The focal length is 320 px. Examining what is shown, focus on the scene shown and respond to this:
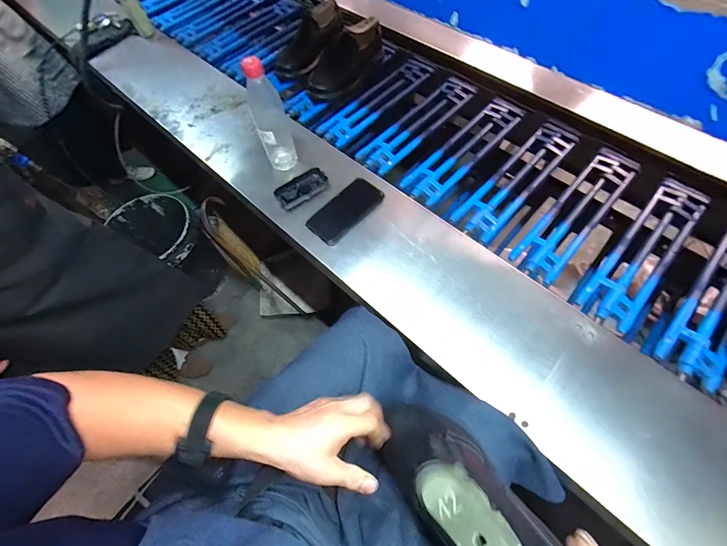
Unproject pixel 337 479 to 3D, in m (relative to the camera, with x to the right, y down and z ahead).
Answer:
(-0.027, 0.215, 0.337)

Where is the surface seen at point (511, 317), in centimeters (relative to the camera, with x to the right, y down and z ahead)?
(25.3, 7.5, 55.4)

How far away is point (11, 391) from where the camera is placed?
262 millimetres

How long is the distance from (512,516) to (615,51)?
428 millimetres

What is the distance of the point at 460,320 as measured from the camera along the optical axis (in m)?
0.556

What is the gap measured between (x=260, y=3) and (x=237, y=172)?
88.3cm

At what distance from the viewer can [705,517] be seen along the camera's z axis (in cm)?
41.7

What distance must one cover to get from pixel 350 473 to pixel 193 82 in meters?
1.285

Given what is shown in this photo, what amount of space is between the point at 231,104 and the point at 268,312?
2.559 ft

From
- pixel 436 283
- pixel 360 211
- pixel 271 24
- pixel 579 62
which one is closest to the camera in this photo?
pixel 579 62

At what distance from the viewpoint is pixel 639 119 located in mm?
829

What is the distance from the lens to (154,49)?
103.2 centimetres

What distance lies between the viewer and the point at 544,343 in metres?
0.530

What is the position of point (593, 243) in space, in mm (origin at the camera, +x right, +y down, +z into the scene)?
(756, -95, 1065)

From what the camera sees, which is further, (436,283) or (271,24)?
(271,24)

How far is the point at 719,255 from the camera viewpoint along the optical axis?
625 millimetres

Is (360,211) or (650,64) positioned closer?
(650,64)

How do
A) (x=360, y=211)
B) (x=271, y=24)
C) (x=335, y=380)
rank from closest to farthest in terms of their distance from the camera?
1. (x=335, y=380)
2. (x=360, y=211)
3. (x=271, y=24)

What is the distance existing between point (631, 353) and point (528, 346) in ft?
0.483

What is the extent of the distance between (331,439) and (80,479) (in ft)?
1.548

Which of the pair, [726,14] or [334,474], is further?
[334,474]

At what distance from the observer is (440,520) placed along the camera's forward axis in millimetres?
296

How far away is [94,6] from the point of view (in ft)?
3.299
